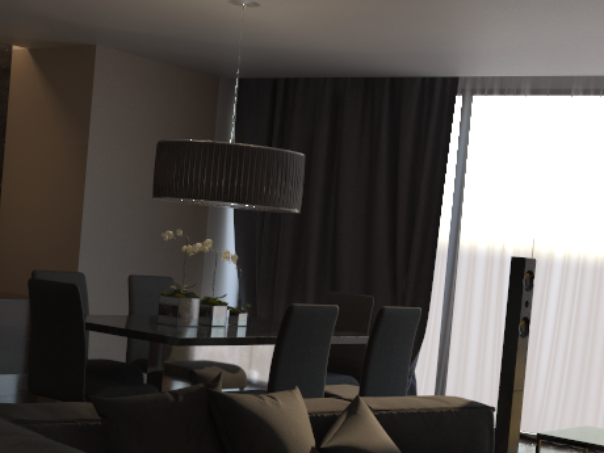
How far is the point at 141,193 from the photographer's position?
28.5 ft

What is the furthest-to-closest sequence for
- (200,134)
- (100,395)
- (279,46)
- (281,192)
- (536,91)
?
(200,134) → (536,91) → (279,46) → (281,192) → (100,395)

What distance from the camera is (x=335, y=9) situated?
623 cm

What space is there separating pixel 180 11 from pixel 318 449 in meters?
3.47

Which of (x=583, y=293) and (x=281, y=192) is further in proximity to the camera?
(x=583, y=293)

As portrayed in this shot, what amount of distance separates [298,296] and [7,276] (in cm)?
220

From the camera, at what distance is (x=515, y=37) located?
6482 millimetres

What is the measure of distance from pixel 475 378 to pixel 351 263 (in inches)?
51.2

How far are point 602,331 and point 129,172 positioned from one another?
11.7 feet

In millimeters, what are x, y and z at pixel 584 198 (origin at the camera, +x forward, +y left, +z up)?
(7977, -1971, 192)

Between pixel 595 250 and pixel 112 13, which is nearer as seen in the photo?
pixel 112 13

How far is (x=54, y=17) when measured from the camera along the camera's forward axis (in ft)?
24.0

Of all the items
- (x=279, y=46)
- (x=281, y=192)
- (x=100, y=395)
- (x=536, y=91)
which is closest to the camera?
(x=100, y=395)

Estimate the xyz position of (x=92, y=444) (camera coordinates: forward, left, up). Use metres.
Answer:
(3.43, 0.62, -0.65)

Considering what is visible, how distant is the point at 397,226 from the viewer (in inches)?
337

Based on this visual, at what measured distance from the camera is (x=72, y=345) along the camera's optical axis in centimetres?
538

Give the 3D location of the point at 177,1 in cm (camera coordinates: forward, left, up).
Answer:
(644, 67, 123)

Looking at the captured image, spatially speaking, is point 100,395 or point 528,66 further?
point 528,66

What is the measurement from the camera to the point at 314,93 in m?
9.11

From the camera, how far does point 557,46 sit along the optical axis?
21.7 feet

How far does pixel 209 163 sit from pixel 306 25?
130 cm

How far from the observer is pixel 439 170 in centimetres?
846

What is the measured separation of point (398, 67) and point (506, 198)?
1259 mm
